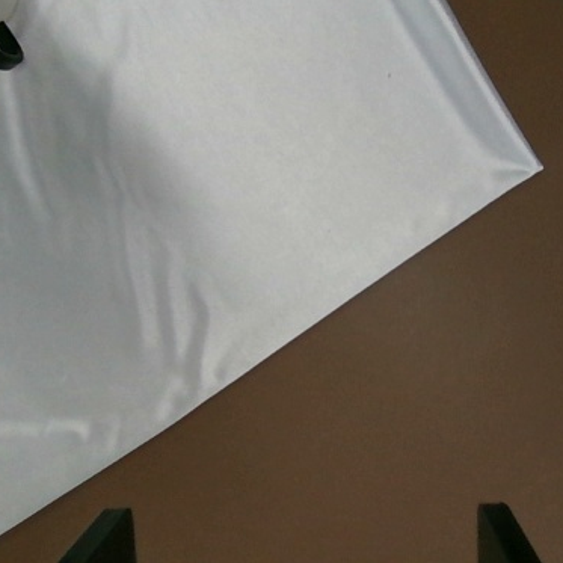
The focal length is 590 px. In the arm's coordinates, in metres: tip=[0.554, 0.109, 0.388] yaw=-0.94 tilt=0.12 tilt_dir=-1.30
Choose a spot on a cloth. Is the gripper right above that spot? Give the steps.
Cloth: pixel (240, 124)
Spot straight below the gripper: (282, 300)
Error right in the picture ≈ -0.033 m
Error up in the picture ≈ 0.159 m
Picture right, in the arm's axes = (cos(yaw), sin(yaw)) = (cos(-0.94), sin(-0.94)) = (0.590, -0.808)
Picture up, in the arm's axes = (-sin(yaw), cos(yaw)) = (0.808, 0.590)
Move = error right × picture right + error up × picture up = -0.033 × (0.590, -0.808) + 0.159 × (0.808, 0.590) = (0.109, 0.120) m
New position = tip + move = (0.554, 0.109) + (0.109, 0.120) = (0.663, 0.229) m
Length of the move = √(0.109² + 0.120²) = 0.162 m
Lined up (within 0.02 m)? 0.162 ≥ 0.02, so no
